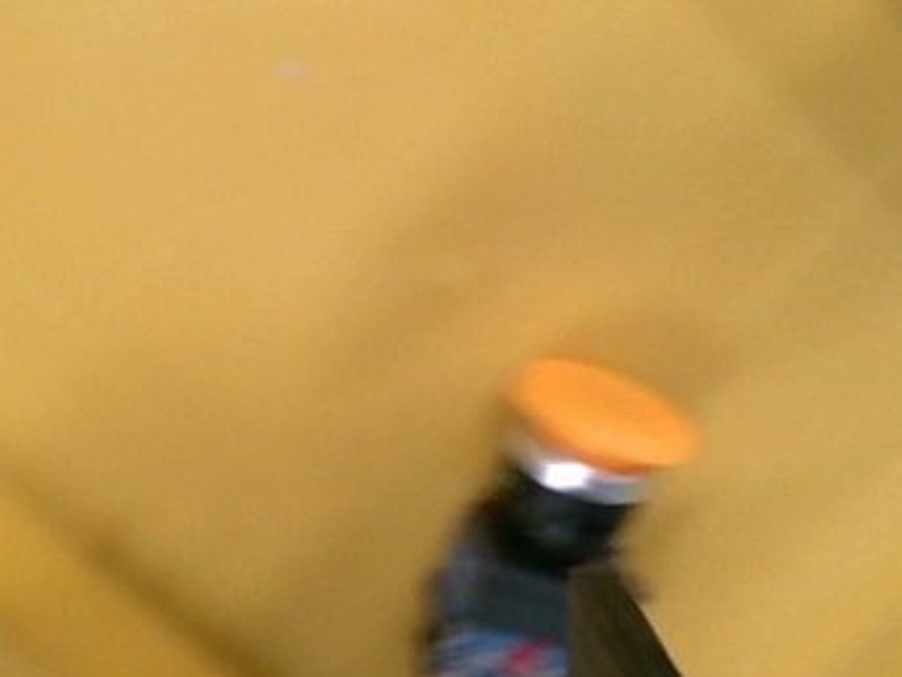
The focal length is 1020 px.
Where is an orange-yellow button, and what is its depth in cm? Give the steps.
Location: (586, 413)
Edges: (510, 383), (691, 453)
Size in the image = √((691 - 510)² + (453 - 383)²) = 194 px
True size ≈ 4.2 cm
Depth = focal length × true size / size in the image = 1020 × 4.2 / 194 = 22.1 cm
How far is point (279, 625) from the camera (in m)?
0.247
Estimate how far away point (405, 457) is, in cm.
23.9
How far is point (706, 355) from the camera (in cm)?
23.5
